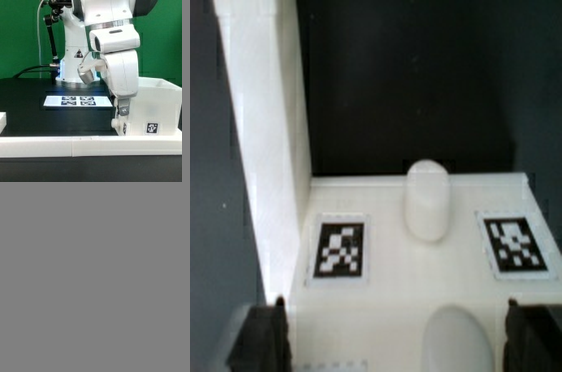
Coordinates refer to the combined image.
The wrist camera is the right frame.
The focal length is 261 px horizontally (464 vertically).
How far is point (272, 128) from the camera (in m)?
0.101
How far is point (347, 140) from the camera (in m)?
0.135
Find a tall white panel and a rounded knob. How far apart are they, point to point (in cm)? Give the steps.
Tall white panel: pixel (265, 117), depth ≈ 9.9 cm
Rounded knob: pixel (428, 200), depth ≈ 11.2 cm
Difference in the image plane ≈ 6.6 cm
Depth difference = 11.2 - 9.9 = 1.3 cm
Total distance = sqrt(difference in the image plane^2 + depth difference^2) = sqrt(6.6^2 + 1.3^2) = 6.7 cm
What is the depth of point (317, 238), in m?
0.119
